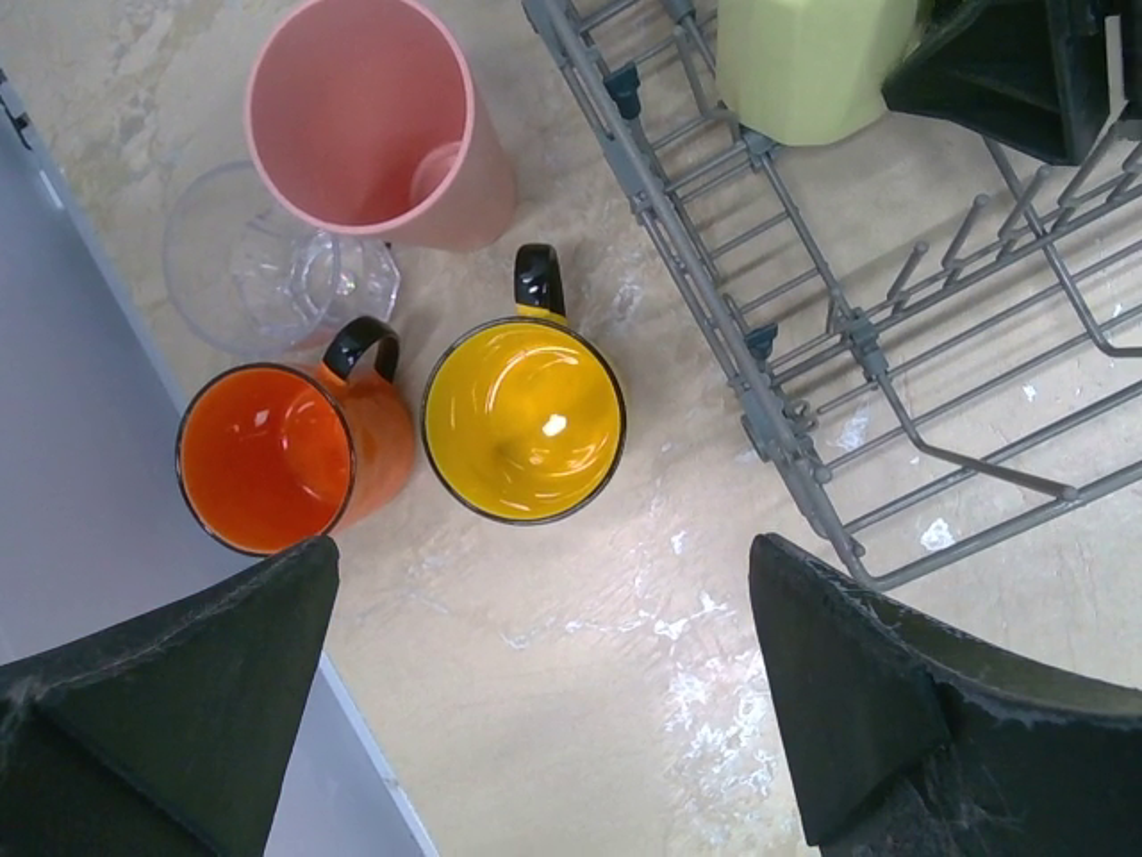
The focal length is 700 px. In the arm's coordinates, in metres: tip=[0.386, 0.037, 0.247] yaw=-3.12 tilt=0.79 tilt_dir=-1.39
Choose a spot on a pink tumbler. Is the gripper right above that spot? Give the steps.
Pink tumbler: pixel (357, 116)
Spot straight below the gripper: (612, 475)
Offset right in the image: about -0.113 m
Offset up in the image: about 0.155 m
Image right, in the arm's axes = (cos(yaw), sin(yaw)) = (cos(-3.12), sin(-3.12)) = (-1.000, -0.022)
Image up, in the arm's axes = (-sin(yaw), cos(yaw)) = (0.022, -1.000)
Move = offset right * image right + offset up * image up = -0.113 * (-1.000, -0.022) + 0.155 * (0.022, -1.000) = (0.116, -0.153) m
New position = tip + move = (0.386, 0.037) + (0.116, -0.153) = (0.502, -0.116) m
Distance to move = sqrt(0.116^2 + (-0.153)^2) = 0.192 m
Lined up (within 0.02 m)? 0.192 >= 0.02, so no
